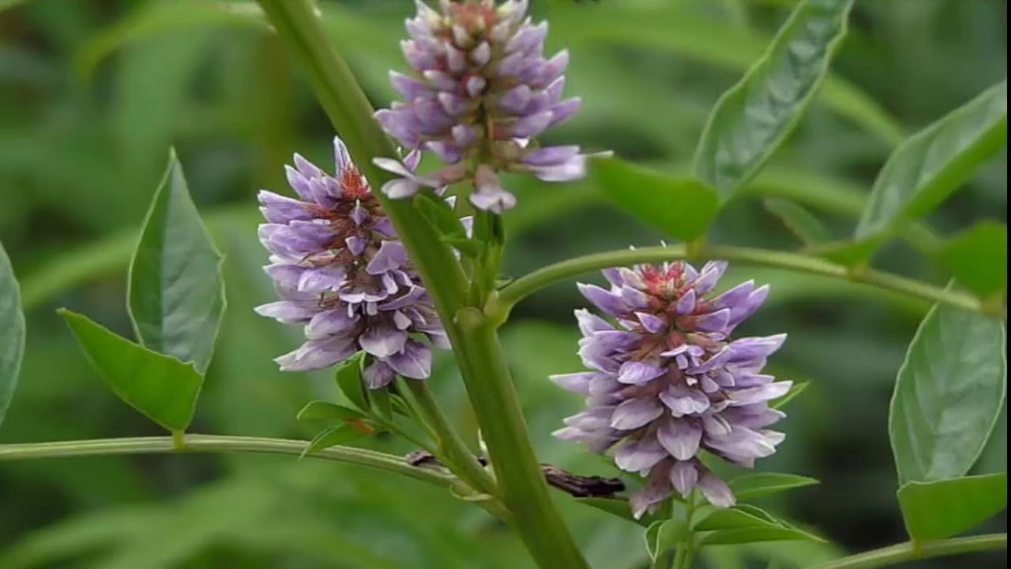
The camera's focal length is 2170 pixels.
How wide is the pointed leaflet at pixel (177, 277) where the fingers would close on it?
0.014 meters.
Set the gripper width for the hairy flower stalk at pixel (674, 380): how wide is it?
0.034 meters.
